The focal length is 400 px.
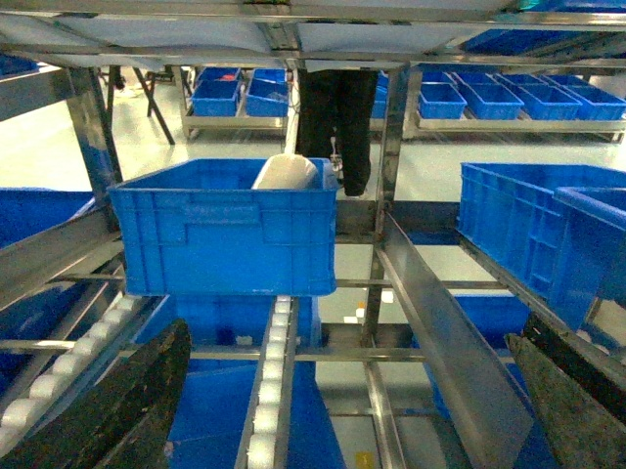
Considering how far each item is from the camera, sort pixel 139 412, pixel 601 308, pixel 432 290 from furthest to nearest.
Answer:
pixel 432 290 → pixel 601 308 → pixel 139 412

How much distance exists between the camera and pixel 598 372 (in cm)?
7.6

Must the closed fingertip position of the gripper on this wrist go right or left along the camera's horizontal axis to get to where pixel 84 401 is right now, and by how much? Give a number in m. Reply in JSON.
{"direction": "left", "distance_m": 0.052}

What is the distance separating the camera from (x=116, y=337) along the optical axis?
1.729 ft

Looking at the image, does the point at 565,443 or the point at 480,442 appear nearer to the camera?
the point at 565,443

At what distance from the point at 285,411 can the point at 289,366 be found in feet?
0.241

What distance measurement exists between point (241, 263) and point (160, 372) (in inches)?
19.32

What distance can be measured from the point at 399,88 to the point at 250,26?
19.90 inches

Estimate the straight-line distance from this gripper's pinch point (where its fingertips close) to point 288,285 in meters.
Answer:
0.487

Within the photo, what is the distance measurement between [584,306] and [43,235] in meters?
0.882

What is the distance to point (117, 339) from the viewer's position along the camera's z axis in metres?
0.525

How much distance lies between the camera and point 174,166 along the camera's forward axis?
792mm

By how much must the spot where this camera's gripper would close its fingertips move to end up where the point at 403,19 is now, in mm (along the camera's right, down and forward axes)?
(63, -220, 244)

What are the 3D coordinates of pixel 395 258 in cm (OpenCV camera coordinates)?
(14.9, 2.9, 80.2)

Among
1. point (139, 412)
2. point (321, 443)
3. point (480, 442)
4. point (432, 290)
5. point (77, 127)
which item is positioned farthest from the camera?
point (77, 127)

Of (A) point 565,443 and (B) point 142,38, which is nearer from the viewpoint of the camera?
(A) point 565,443

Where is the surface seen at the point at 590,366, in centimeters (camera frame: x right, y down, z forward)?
(5.3, 2.4, 7.8)

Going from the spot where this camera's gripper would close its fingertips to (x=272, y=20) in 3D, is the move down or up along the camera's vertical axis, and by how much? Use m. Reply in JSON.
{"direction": "up", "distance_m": 0.217}

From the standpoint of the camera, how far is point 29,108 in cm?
73.5

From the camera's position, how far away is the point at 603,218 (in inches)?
16.74

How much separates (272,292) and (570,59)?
1.851 feet

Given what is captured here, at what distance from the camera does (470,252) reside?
899mm

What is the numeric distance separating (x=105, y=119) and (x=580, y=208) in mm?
910

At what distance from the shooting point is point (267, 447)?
338mm

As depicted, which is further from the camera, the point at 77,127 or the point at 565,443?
the point at 77,127

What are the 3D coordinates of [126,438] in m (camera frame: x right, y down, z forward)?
(-0.037, 0.037, 0.074)

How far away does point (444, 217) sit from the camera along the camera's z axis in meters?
0.986
